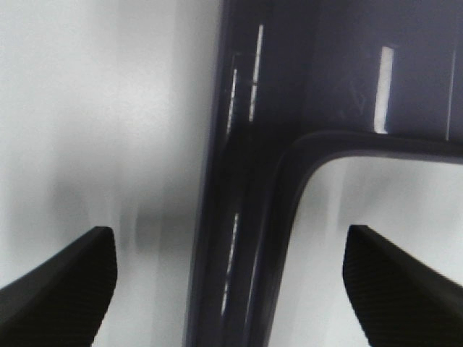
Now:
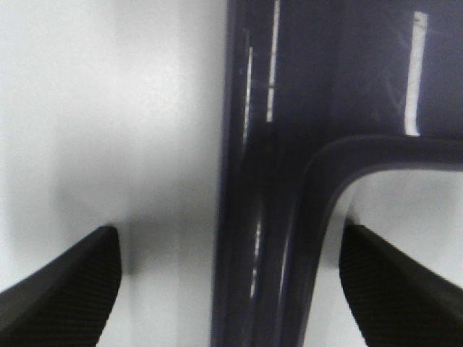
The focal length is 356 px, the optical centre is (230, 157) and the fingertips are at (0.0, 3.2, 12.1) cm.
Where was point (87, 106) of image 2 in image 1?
[83, 106]
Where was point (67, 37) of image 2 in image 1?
[66, 40]
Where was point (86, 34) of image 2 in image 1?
[84, 37]
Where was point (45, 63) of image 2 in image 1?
[44, 63]
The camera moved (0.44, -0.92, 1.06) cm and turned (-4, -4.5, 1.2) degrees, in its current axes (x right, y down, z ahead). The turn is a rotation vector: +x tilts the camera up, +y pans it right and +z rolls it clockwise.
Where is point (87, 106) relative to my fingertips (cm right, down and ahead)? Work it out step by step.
Same point in image 1: (83, 106)
Lens distortion: small
Without the rotation = (83, 106) rotated by (4, 4.5, -1.2) degrees = (112, 85)
Parallax in x = 112 - 87 = 25 px
Pixels from centre = 112 - 230 = -118 px
Depth = (focal length × move right - pixels from centre × move ahead) / parallax = (356 × 0.44 - (-118) × 1.06) / 25 = (156.64 - (-125.08)) / 25 = 281.72 / 25 = 11.3 cm
Right of the camera = (x - centre x) × depth / focal length = (87 - 230) × 11.3 / 356 = -4.5 cm
Down from the camera = (y - centre y) × depth / focal length = (106 - 157) × 11.3 / 356 = -1.6 cm
From the fingertips = (right, down, depth) - fingertips = (-4.5, -1.6, 11.3) - (0.0, 3.2, 12.1) = (-4.5, -4.8, -0.8) cm
Between the fingers? no
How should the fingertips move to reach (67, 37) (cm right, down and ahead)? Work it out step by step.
Same point in image 1: (66, 40)
Lens distortion: small
Without the rotation = (66, 40) rotated by (4, 4.5, -1.2) degrees = (93, 19)
Parallax in x = 93 - 67 = 26 px
Pixels from centre = 93 - 230 = -137 px
Depth = (focal length × move right - pixels from centre × move ahead) / parallax = (356 × 0.44 - (-137) × 1.06) / 26 = (156.64 - (-145.22)) / 26 = 301.86 / 26 = 11.6 cm
Right of the camera = (x - centre x) × depth / focal length = (67 - 230) × 11.6 / 356 = -5.3 cm
Down from the camera = (y - centre y) × depth / focal length = (37 - 157) × 11.6 / 356 = -3.9 cm
From the fingertips = (right, down, depth) - fingertips = (-5.3, -3.9, 11.6) - (0.0, 3.2, 12.1) = (-5.3, -7.1, -0.5) cm
Between the fingers? no
